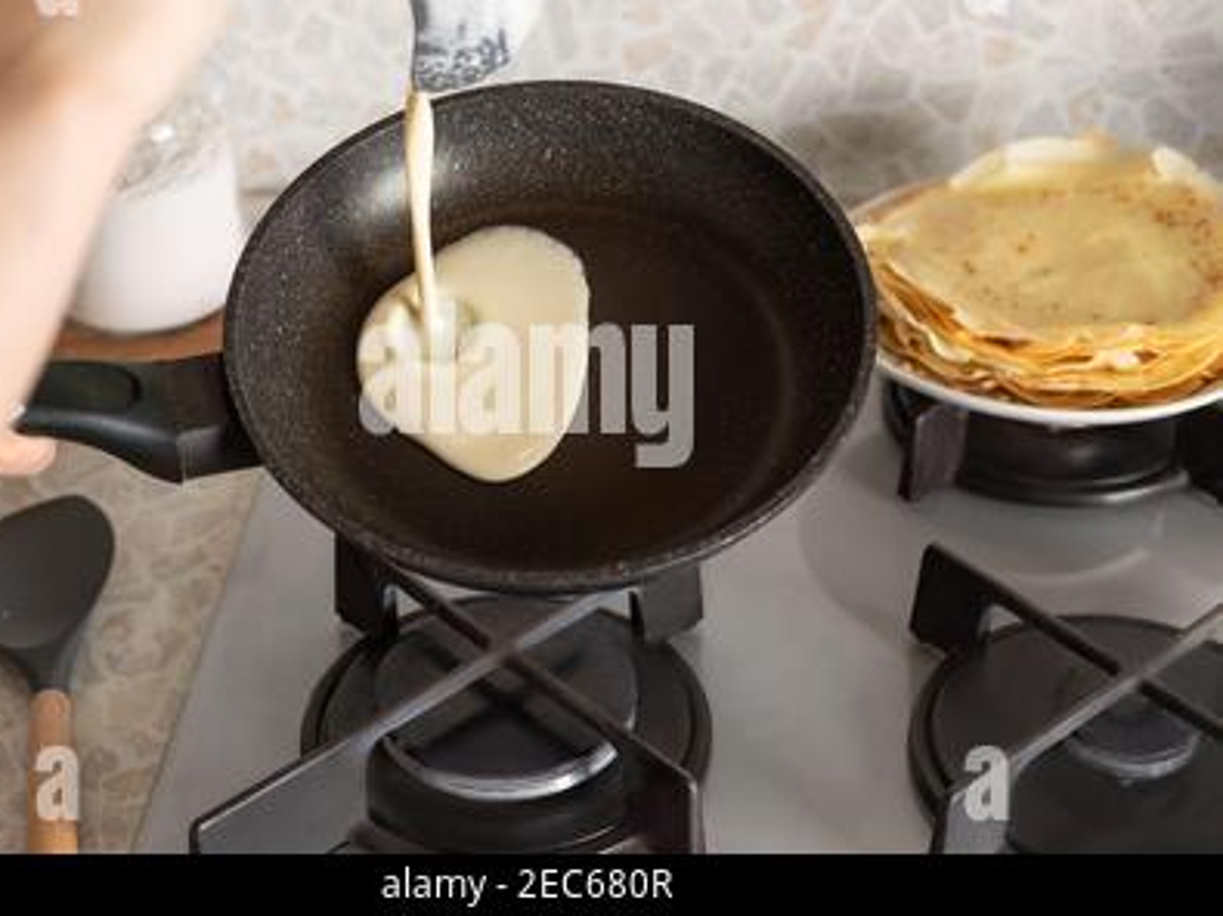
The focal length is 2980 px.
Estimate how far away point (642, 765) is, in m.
1.235
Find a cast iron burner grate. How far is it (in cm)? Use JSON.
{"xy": [490, 728], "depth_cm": 128.6}
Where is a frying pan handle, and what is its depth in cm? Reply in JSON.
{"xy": [143, 416], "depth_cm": 125.8}
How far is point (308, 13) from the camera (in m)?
1.527
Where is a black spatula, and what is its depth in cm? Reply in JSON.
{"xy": [44, 639], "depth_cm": 135.7}
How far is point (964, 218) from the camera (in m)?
1.432
